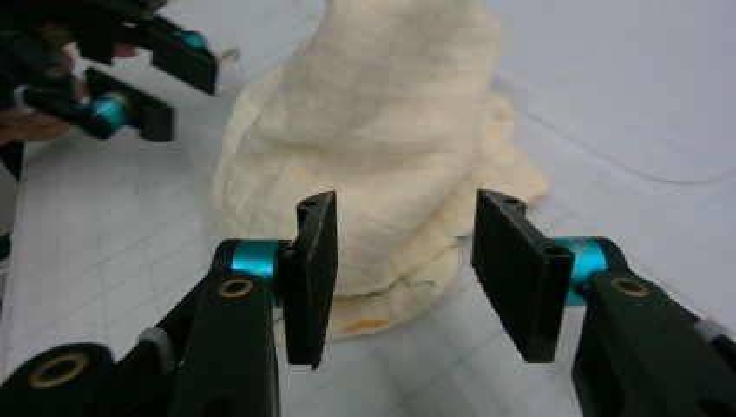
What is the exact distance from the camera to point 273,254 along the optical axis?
0.08 meters

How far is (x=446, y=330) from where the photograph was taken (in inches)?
5.26

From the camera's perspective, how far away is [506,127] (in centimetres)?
18.2

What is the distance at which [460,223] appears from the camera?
15.3 centimetres

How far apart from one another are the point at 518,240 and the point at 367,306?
3.13 inches

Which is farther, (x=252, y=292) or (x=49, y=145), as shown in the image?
(x=49, y=145)

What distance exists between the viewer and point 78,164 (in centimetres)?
25.0

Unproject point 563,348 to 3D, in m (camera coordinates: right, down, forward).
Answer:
(0.064, 0.045, 0.122)

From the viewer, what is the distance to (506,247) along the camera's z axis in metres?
0.08

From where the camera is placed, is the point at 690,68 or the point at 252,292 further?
the point at 690,68

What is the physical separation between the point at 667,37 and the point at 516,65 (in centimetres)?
7.8

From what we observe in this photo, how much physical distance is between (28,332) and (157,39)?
0.16 meters

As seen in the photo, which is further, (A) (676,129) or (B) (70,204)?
(B) (70,204)

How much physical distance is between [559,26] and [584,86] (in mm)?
54

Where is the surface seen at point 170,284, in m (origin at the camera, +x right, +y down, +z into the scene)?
(-0.090, 0.034, 0.173)

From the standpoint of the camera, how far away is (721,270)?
12.6cm

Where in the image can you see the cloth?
(382, 131)

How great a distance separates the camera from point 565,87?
194 millimetres
